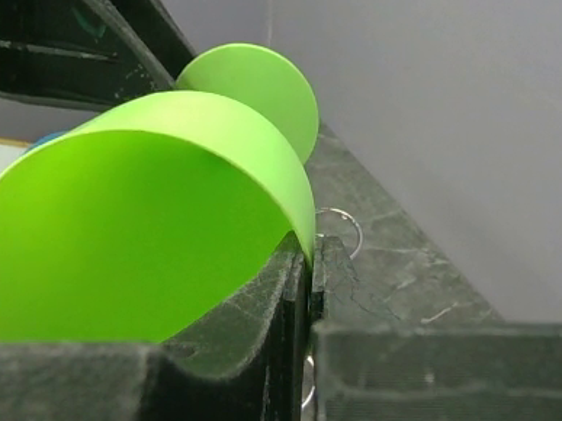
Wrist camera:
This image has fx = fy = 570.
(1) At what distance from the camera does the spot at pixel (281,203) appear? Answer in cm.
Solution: 12.6
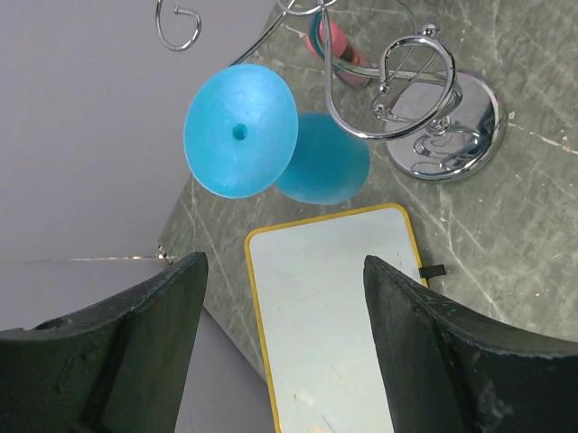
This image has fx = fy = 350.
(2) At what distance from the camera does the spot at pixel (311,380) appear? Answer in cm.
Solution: 40.9
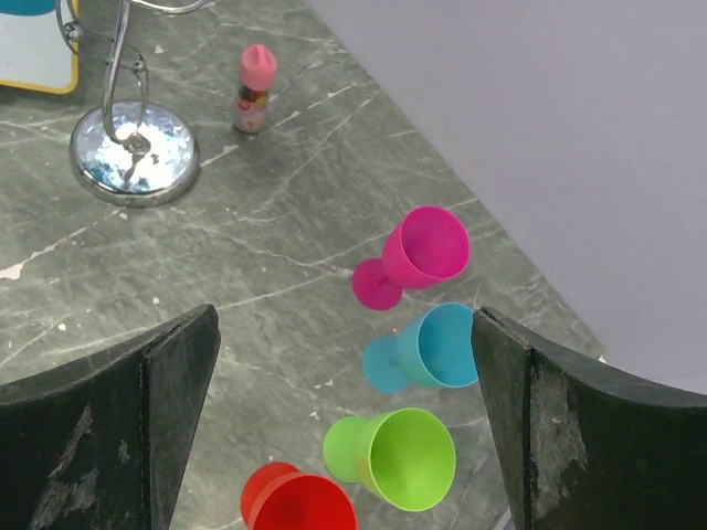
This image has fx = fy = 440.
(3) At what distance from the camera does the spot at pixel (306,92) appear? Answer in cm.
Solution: 67.0
